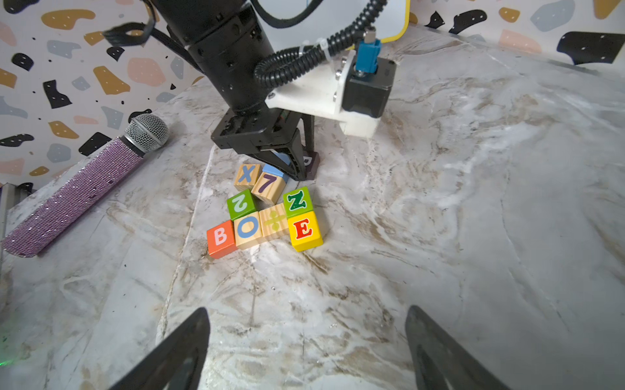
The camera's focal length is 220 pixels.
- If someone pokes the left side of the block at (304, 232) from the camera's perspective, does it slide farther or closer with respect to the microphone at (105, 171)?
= farther
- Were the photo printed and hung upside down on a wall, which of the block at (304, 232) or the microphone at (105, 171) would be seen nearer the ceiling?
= the block
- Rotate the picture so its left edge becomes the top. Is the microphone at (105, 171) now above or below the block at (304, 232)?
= above
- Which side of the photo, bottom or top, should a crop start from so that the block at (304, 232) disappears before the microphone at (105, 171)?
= bottom
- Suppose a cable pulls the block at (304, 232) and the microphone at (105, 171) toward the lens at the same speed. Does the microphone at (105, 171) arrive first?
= no
